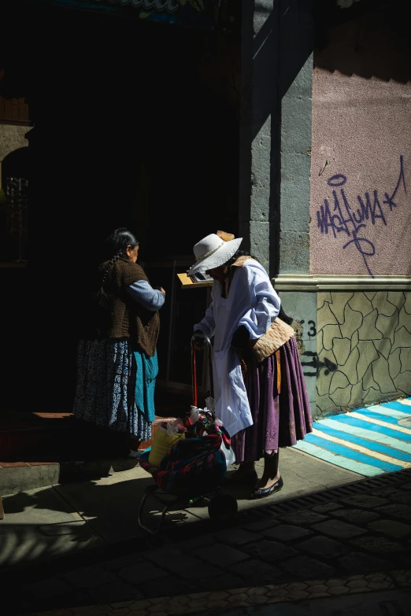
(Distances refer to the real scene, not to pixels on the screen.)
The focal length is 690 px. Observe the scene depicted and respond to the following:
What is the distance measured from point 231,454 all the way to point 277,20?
13.8 ft

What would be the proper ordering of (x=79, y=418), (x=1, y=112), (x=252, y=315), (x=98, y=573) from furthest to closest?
(x=1, y=112) > (x=79, y=418) > (x=252, y=315) > (x=98, y=573)

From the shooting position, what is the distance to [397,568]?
374 cm

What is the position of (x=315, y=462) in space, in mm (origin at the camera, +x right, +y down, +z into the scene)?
(921, 1301, 5801)

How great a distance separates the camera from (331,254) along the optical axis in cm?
712

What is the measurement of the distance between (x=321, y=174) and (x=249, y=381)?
289 centimetres

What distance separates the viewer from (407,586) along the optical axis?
346 cm

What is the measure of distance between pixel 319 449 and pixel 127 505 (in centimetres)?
194

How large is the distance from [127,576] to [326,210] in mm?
4347

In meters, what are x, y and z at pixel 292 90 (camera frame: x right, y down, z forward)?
(0.84, -2.10, 6.69)

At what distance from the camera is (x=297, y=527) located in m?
4.43

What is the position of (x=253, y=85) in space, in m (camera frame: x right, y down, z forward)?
(0.46, -2.11, 6.55)

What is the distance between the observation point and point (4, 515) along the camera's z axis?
15.6 feet

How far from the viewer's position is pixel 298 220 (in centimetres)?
678

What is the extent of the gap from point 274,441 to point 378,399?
2942 millimetres

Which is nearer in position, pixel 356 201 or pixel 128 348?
pixel 128 348

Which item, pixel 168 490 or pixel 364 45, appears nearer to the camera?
pixel 168 490

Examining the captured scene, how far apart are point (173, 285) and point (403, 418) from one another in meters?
2.78

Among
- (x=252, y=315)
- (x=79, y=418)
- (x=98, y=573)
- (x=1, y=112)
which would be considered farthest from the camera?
(x=1, y=112)

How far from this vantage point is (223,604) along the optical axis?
345 cm

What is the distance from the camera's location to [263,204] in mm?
6652

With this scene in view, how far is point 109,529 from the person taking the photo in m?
4.55
